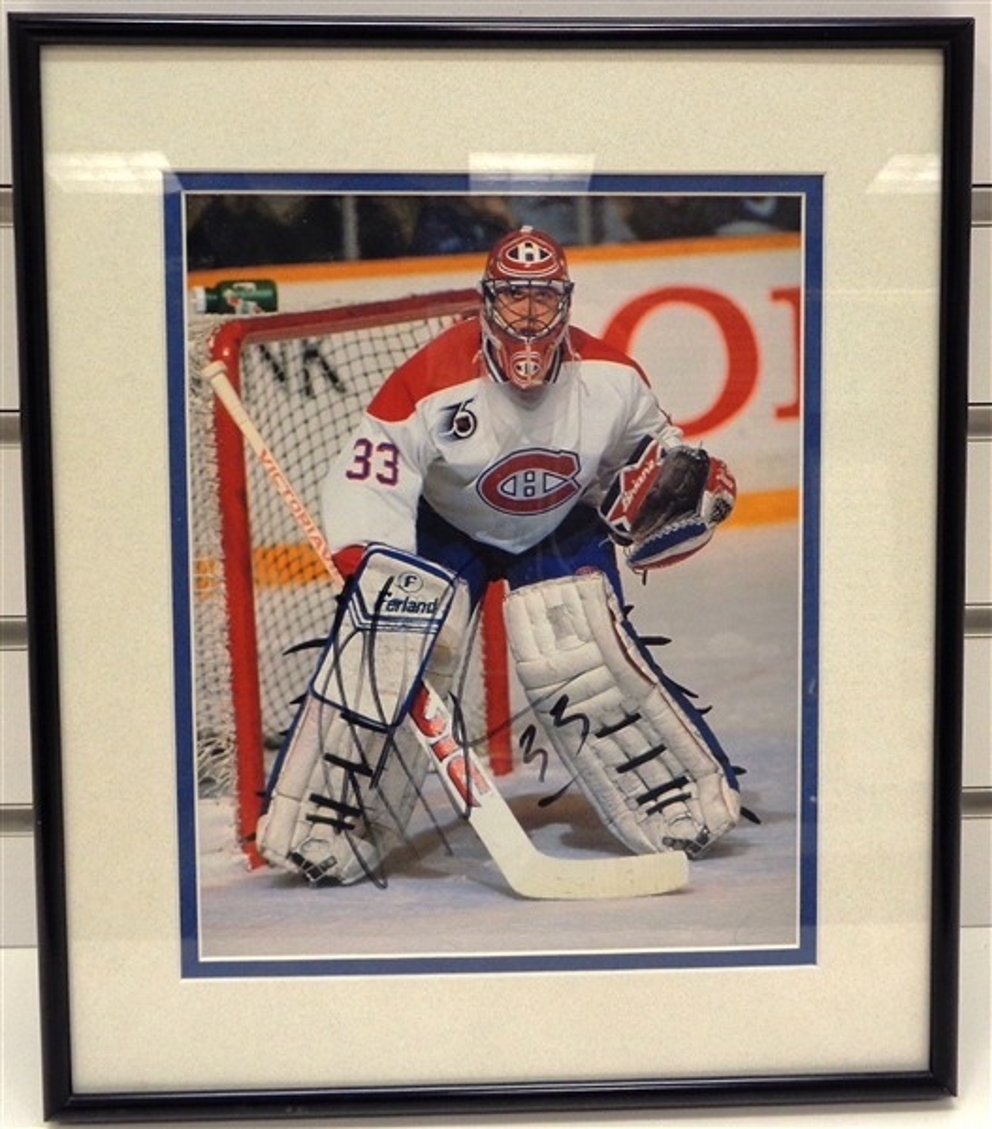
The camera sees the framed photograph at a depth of 22.4 inches.
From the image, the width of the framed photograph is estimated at 12.2 inches.
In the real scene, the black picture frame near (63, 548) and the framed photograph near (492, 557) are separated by 5.6 inches, point to point.
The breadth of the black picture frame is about 12.0 inches.
